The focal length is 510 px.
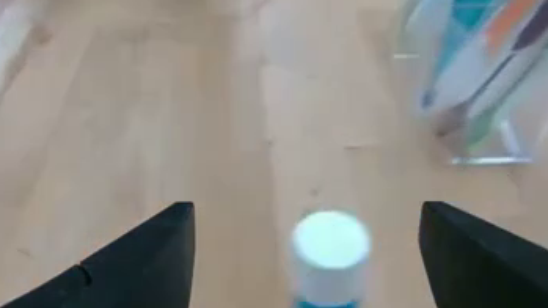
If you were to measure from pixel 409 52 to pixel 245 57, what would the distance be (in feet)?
0.42

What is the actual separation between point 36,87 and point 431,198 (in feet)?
0.94

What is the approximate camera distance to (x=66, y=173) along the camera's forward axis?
0.984 ft

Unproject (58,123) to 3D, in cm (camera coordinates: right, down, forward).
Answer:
(-14.5, -2.1, 33.6)

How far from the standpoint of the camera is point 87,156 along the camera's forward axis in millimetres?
311

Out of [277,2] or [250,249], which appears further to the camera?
[277,2]

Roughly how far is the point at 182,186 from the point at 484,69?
0.600 ft

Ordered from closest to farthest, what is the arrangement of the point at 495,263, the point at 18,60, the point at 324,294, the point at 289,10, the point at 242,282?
the point at 495,263 → the point at 324,294 → the point at 242,282 → the point at 18,60 → the point at 289,10

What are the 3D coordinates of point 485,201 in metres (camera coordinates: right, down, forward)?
(0.119, 0.027, 0.290)

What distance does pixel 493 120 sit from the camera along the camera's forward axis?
0.30m

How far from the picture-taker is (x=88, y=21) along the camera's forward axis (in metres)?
0.45

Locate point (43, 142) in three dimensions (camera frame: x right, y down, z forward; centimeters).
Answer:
(-14.9, -0.8, 32.1)

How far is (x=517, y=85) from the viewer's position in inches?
11.00

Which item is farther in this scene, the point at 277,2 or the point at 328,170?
the point at 277,2

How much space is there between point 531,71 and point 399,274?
12.9cm

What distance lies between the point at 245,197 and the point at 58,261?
10.3 centimetres

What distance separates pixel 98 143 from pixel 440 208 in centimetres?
26.2

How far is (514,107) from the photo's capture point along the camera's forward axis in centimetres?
29.4

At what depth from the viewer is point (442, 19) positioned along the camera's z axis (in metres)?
0.36

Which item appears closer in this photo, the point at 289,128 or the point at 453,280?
the point at 453,280

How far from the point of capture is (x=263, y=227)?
0.27 meters

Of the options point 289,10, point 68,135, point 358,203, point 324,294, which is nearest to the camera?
point 324,294

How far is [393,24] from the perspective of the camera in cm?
45.0
